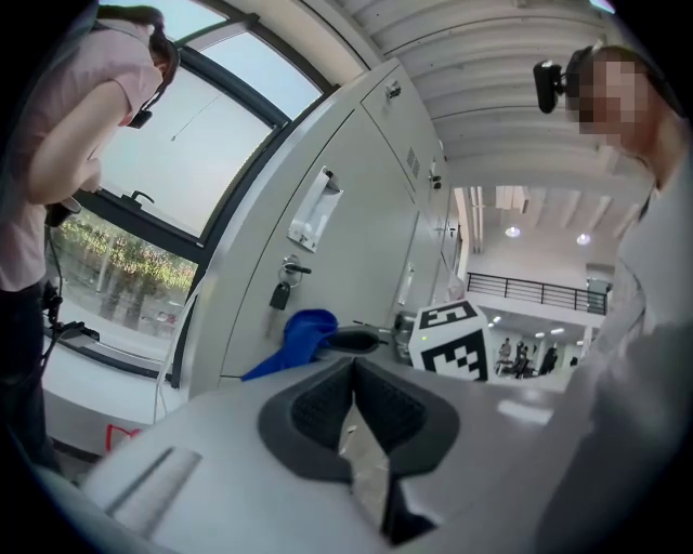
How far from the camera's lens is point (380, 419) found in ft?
0.25

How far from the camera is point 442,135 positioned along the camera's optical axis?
1248 mm

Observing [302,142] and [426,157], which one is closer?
[302,142]

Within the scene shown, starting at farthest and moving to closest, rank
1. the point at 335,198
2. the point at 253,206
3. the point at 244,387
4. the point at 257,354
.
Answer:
the point at 335,198 → the point at 257,354 → the point at 253,206 → the point at 244,387

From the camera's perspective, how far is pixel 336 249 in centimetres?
22.5

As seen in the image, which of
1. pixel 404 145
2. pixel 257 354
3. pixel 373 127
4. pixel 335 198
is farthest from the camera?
pixel 404 145

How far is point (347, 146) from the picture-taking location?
0.684ft

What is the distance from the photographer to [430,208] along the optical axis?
0.48 m

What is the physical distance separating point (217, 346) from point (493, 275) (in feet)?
23.82

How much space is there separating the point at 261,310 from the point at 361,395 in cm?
12.8

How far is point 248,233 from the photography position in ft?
0.46

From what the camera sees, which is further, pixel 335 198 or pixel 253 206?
pixel 335 198

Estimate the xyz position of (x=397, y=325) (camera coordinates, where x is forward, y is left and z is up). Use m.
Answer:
(0.175, -0.055, -0.054)

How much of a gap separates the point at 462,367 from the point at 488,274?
23.395 feet

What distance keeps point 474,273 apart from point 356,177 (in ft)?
23.17

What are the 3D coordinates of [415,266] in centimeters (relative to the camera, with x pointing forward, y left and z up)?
(42.9, -18.3, 2.8)

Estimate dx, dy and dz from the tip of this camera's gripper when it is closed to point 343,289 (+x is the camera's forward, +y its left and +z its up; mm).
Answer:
(135, 15, 34)

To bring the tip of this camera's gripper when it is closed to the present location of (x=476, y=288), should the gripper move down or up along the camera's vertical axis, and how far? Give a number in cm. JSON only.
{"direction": "down", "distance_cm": 38.7}

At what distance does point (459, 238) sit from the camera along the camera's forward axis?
5570mm

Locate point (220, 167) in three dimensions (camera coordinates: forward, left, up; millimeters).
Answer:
(573, 611, 525)

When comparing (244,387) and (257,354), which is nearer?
(244,387)

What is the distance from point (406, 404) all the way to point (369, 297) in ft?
0.78

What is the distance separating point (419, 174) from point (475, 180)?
1.65 metres

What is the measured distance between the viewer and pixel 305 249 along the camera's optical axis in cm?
19.1

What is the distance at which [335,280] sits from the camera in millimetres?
230

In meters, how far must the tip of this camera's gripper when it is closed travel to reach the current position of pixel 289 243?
0.13

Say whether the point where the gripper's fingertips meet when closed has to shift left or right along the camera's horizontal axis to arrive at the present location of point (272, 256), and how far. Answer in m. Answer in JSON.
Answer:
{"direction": "left", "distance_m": 0.088}
